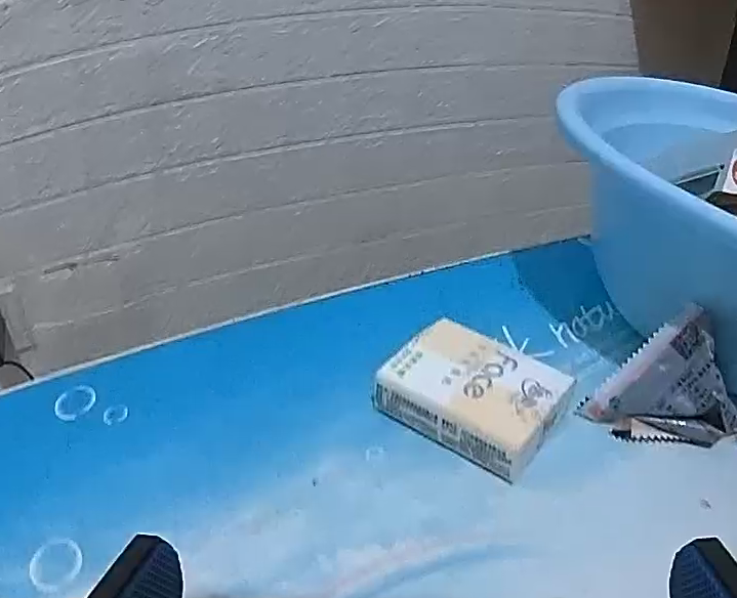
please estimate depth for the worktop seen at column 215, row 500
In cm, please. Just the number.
21.0

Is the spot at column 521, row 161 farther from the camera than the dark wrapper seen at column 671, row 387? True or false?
True

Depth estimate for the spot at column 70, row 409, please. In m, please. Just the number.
0.246

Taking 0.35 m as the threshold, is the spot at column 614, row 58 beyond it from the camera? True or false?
True

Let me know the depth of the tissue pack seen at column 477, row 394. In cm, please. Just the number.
22.1

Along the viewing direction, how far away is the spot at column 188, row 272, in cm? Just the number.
74.2

